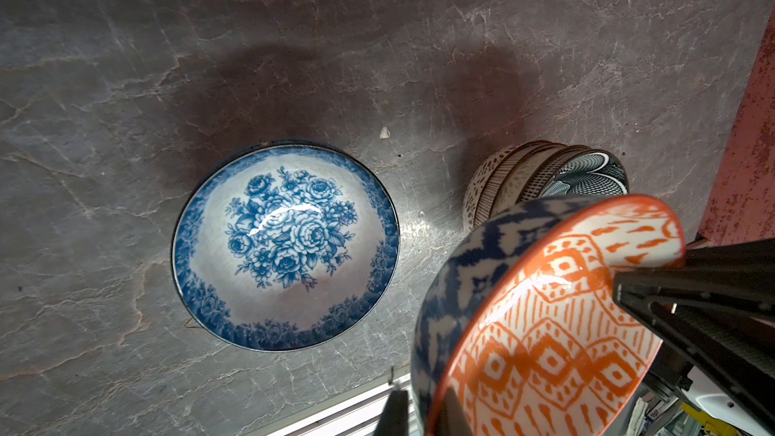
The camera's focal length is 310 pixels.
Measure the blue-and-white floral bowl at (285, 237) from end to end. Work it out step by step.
Real size ≈ 11.7 cm
Edges: (259, 147), (311, 345)
Apparent size = √((311 − 259)² + (345 − 147)²) = 205 px
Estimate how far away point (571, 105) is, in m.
0.330
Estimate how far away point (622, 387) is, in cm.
14.5
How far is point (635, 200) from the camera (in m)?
0.091
